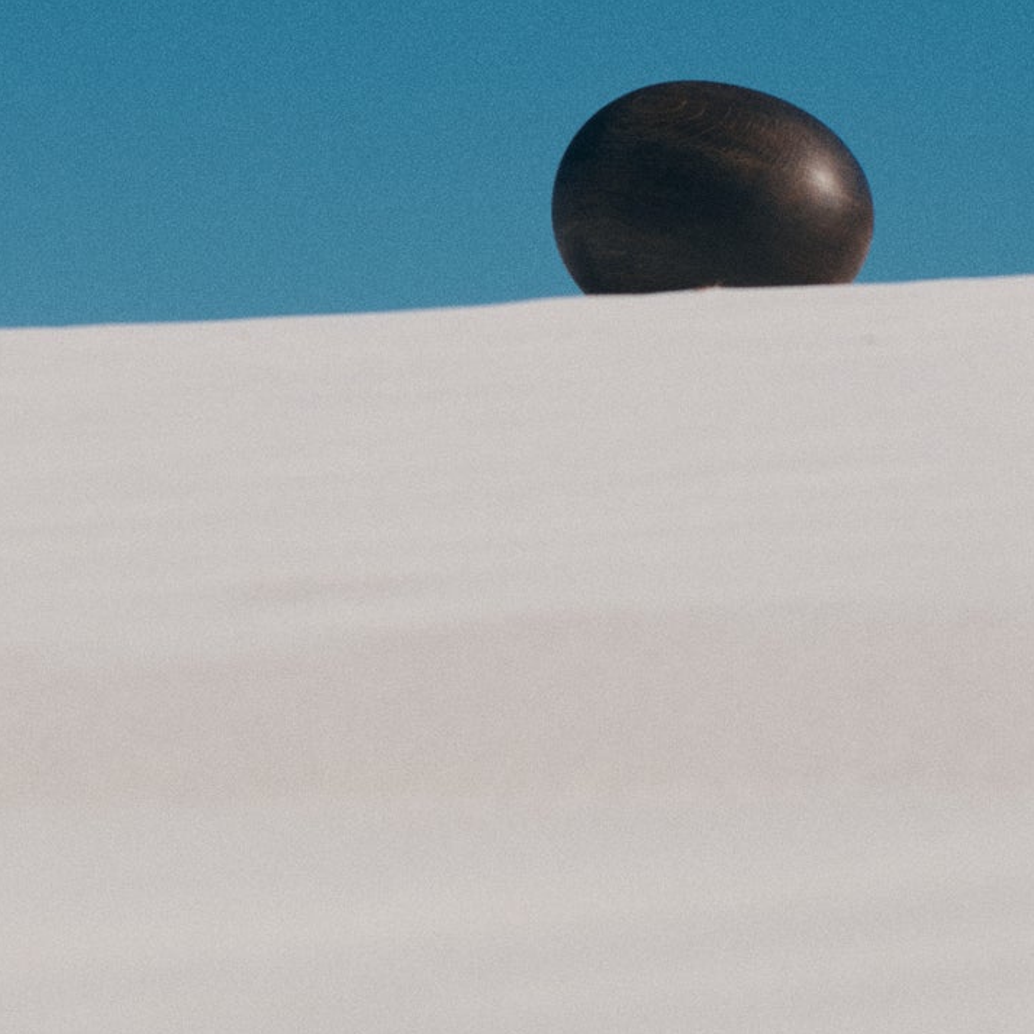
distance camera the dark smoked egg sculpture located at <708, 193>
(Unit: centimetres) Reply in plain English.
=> The dark smoked egg sculpture located at <708, 193> lies at roughly 113.0 cm from the camera.
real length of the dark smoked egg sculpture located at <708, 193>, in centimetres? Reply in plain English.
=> Judging from the image, the dark smoked egg sculpture located at <708, 193> is about 8.4 cm long.
